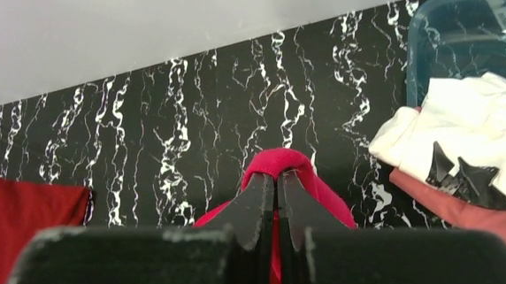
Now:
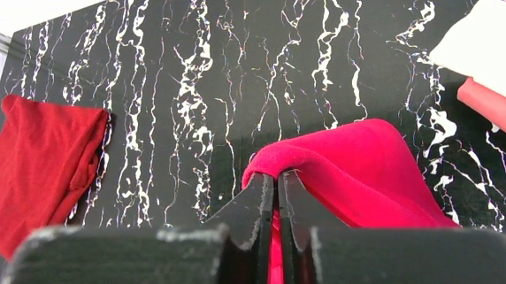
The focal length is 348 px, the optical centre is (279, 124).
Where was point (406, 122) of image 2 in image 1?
[354, 194]
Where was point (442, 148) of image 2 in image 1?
[383, 214]
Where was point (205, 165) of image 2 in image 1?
hidden
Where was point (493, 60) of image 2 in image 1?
[410, 155]
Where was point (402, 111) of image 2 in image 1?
[351, 185]
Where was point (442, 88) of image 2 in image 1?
[379, 167]
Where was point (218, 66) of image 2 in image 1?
[195, 147]
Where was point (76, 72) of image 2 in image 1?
[53, 151]
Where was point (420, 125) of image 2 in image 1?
[365, 196]
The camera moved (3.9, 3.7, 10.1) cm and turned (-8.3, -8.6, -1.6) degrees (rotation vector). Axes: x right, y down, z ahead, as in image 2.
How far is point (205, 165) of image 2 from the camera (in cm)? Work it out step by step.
Same point in image 1: hidden, so can't triangulate
Depth ≈ 48.3 cm
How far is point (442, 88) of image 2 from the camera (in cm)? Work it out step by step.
Same point in image 1: (379, 167)
Lens distortion: small
Without the rotation = (379, 167) rotated by (8.3, 8.6, 1.6) degrees = (437, 121)
Disparity in y = 121 - 88 = 33 px
Pixels from centre = 121 - 124 = -3 px
Depth = (focal length × move down - pixels from centre × move ahead) / disparity = (348 × 3.7 - (-3) × 10.1) / 33 = (1287.6 - (-30.3)) / 33 = 1317.9 / 33 = 39.9 cm
